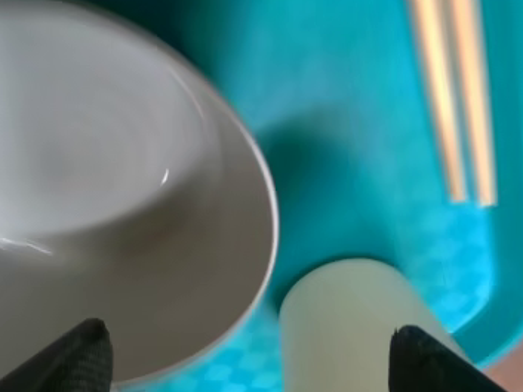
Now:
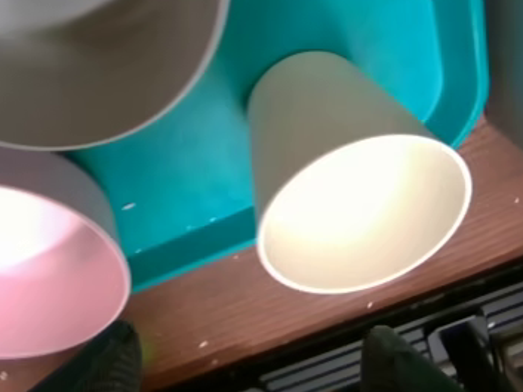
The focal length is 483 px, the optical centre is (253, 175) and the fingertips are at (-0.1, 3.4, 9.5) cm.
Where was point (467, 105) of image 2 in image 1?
[522, 310]
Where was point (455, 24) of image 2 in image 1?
[512, 233]
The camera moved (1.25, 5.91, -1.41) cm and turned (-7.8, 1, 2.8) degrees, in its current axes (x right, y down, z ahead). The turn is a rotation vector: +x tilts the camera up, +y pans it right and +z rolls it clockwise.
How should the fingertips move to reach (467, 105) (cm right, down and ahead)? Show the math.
Match in image 1: (522, 310)
Lens distortion: small
With the camera's turn undone = (522, 310) rotated by (7.8, -1, -2.8) degrees = (509, 228)
Shift in y = 228 - 105 = 123 px
Pixels from centre = 228 - 175 = 53 px
Depth = (focal length * move down - pixels from centre * move ahead) / shift = (483 * 5.91 - 53 * (-1.41)) / 123 = (2854.53 - (-74.73)) / 123 = 2929.26 / 123 = 23.8 cm
Right of the camera = (x - centre x) * depth / focal length = (467 - 253) * 23.8 / 483 = 10.5 cm
Down from the camera = (y - centre y) * depth / focal length = (105 - 175) * 23.8 / 483 = -3.4 cm
Offset = (right, down, depth) - fingertips = (10.5, -3.4, 23.8) - (-0.1, 3.4, 9.5) = (10.6, -6.8, 14.3) cm
Between the fingers? no
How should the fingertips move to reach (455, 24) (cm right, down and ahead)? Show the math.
Match in image 1: (512, 233)
Lens distortion: small
With the camera's turn undone = (512, 233) rotated by (7.8, -1, -2.8) degrees = (501, 154)
Shift in y = 154 - 24 = 130 px
Pixels from centre = 154 - 175 = -21 px
Depth = (focal length * move down - pixels from centre * move ahead) / shift = (483 * 5.91 - (-21) * (-1.41)) / 130 = (2854.53 - 29.61) / 130 = 2824.92 / 130 = 21.7 cm
Right of the camera = (x - centre x) * depth / focal length = (455 - 253) * 21.7 / 483 = 9.1 cm
Down from the camera = (y - centre y) * depth / focal length = (24 - 175) * 21.7 / 483 = -6.8 cm
Offset = (right, down, depth) - fingertips = (9.1, -6.8, 21.7) - (-0.1, 3.4, 9.5) = (9.2, -10.2, 12.2) cm
Between the fingers? no
